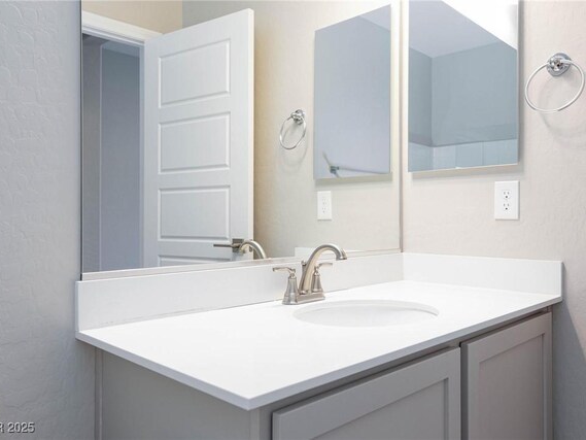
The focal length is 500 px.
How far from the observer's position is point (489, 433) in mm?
1195

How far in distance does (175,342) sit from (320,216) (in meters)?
0.76

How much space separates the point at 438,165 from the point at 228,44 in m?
0.84

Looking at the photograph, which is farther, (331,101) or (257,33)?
(331,101)

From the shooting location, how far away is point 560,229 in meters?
1.45

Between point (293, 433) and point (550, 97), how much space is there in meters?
1.23

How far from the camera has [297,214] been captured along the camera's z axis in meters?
1.48

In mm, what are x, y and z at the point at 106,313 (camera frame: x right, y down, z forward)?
(-389, 196, 1061)

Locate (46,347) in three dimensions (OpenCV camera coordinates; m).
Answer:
(-0.48, 0.25, 1.00)

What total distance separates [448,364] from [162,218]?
0.70 meters

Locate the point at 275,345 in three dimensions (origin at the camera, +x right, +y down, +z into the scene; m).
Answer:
(-0.03, 0.23, 0.93)

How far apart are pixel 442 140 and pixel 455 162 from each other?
0.10 meters

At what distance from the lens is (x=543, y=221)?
1.49 meters

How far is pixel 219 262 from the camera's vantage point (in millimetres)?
1267

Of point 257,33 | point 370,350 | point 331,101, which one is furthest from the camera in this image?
point 331,101

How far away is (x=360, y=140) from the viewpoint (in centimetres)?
176

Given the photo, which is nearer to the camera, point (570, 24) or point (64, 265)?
point (64, 265)

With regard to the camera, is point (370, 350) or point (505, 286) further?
point (505, 286)

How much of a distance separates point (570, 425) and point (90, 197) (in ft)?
4.73

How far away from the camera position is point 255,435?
74cm

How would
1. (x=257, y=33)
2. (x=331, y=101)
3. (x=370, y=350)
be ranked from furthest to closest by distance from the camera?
(x=331, y=101) → (x=257, y=33) → (x=370, y=350)

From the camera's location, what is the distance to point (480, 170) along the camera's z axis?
162cm

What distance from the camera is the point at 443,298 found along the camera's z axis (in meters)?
1.45
